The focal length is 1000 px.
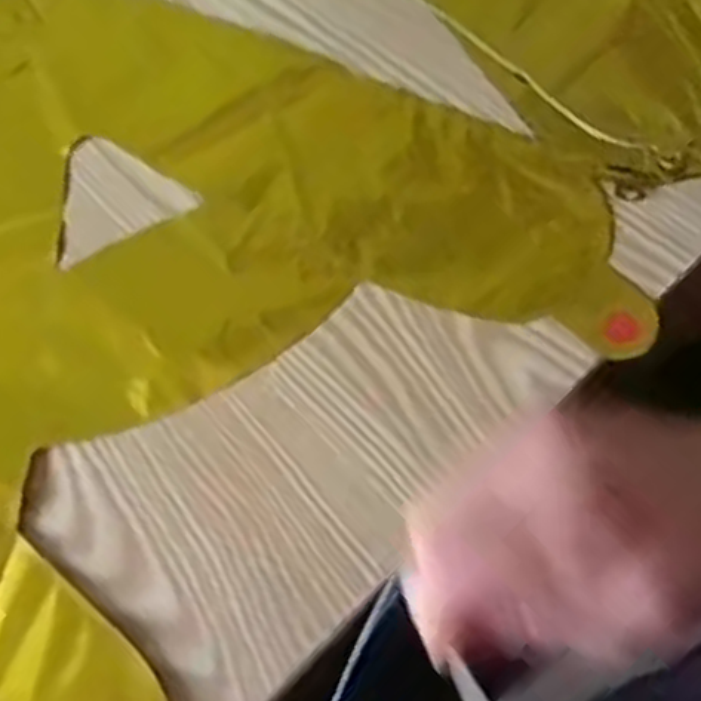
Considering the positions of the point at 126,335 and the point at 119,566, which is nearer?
the point at 119,566

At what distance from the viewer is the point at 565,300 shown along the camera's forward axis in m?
0.454

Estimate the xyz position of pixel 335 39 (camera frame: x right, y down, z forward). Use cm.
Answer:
(-0.8, -17.0, 52.9)

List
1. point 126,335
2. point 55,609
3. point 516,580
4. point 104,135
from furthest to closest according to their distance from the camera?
point 104,135 > point 126,335 > point 55,609 > point 516,580

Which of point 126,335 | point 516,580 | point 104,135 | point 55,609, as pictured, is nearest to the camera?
point 516,580

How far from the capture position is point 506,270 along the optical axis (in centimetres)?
46.3

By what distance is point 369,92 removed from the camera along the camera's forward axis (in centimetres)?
51.2

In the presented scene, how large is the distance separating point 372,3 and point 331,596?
0.317m

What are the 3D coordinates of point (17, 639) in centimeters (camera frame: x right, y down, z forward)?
(-12.9, 11.1, 40.8)

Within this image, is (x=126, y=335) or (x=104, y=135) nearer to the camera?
(x=126, y=335)

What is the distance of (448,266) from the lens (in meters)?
0.467

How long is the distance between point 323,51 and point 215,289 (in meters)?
0.150

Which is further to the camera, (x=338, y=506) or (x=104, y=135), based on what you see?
(x=104, y=135)

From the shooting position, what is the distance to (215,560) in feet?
1.368

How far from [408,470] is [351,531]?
0.035 meters

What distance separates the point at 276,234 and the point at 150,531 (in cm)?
14.9

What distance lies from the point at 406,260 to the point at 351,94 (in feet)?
0.340

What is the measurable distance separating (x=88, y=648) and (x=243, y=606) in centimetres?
6.1

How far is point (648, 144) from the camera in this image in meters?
0.484

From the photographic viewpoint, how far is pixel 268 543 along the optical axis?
0.419 m

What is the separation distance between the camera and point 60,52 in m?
0.535

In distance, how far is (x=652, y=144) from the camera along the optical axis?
0.484m

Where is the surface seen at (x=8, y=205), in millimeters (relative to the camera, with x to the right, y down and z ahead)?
(-172, -73, 502)
